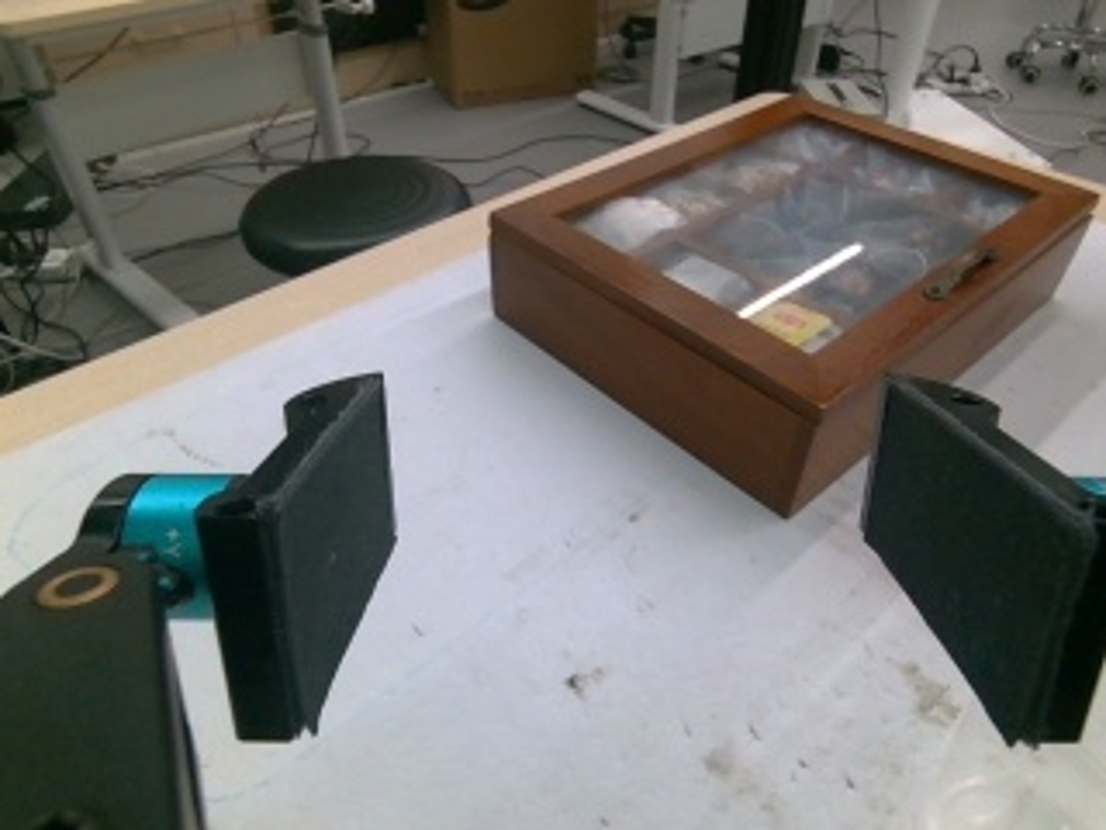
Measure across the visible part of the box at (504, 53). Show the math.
Real span ≈ 56.0 cm
Endpoints: (430, 53), (592, 53)
Span in the image = 592 - 430 = 162 px
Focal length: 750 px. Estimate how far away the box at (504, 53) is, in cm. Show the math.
Depth = focal length * real span / span in the image = 750 * 56.0 / 162 = 259.3 cm
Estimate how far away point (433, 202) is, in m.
1.029
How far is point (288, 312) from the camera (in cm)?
41.7
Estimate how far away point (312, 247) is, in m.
0.945
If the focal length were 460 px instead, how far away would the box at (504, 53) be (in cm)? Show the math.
Depth = focal length * real span / span in the image = 460 * 56.0 / 162 = 159.0 cm
